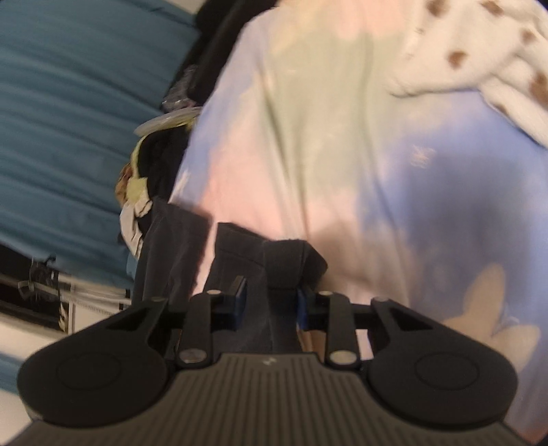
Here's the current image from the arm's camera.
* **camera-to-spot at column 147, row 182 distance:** 94cm
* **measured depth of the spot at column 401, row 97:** 19cm
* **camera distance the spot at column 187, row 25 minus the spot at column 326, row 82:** 93cm
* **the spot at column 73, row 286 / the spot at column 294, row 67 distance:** 142cm
